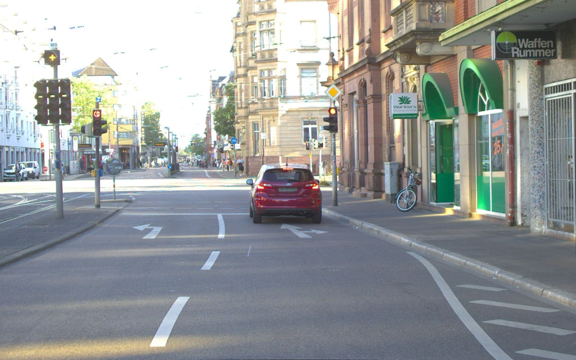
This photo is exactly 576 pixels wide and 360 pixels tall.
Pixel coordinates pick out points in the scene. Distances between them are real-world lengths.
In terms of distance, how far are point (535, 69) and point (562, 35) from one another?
99.0 inches

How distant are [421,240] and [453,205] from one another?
8707 mm

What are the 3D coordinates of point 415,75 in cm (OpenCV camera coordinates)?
(385, -298, 3058)

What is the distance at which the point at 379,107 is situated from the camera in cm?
3574

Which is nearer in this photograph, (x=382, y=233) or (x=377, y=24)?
(x=382, y=233)

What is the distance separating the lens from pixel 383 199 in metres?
35.0

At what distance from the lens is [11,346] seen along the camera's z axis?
851 centimetres

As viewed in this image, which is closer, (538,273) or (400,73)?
(538,273)

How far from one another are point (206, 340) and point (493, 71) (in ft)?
47.2

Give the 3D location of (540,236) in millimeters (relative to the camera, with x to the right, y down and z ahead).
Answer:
(4648, 1084, 18756)

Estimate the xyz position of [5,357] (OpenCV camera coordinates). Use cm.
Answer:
(-220, 141, 803)

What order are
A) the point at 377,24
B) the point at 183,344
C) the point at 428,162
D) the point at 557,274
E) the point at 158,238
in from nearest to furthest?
the point at 183,344 < the point at 557,274 < the point at 158,238 < the point at 428,162 < the point at 377,24

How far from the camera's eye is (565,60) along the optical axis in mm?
17505

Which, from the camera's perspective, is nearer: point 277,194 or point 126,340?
point 126,340

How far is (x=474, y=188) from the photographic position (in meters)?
24.1

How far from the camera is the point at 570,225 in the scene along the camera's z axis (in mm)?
18284

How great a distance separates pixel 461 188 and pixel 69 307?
17997 mm

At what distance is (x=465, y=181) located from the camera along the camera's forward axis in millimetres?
25340

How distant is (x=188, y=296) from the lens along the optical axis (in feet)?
38.5

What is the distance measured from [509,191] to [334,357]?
14543mm

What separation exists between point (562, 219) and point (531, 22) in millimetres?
3731

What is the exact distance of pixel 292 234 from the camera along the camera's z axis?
2180cm

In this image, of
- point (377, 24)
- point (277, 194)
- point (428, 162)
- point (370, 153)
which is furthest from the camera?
point (370, 153)
